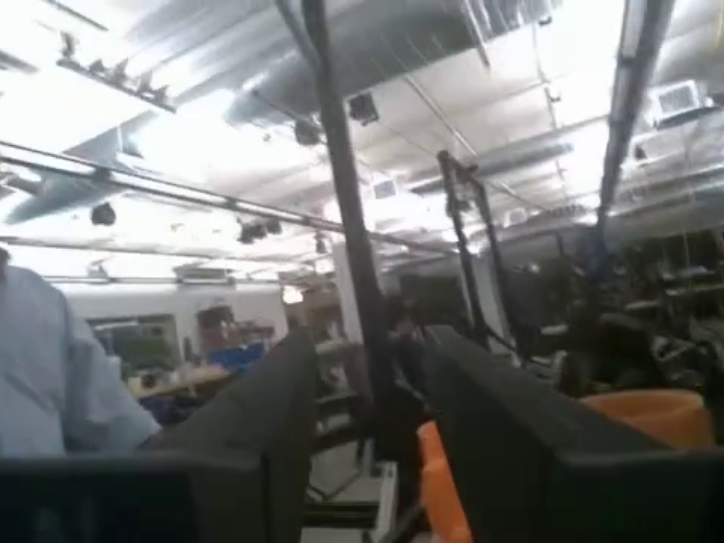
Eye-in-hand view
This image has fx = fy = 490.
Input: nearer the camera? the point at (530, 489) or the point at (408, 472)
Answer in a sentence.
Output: Of the point at (408, 472) and the point at (530, 489), the one nearer the lens is the point at (530, 489).
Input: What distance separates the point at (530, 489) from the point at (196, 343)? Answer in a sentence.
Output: Between the point at (530, 489) and the point at (196, 343), the distance is 12 ft.
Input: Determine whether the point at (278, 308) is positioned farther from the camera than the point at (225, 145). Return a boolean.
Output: true
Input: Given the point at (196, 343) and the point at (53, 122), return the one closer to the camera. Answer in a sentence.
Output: Comparing the point at (196, 343) with the point at (53, 122), the nearer to the camera is the point at (53, 122).
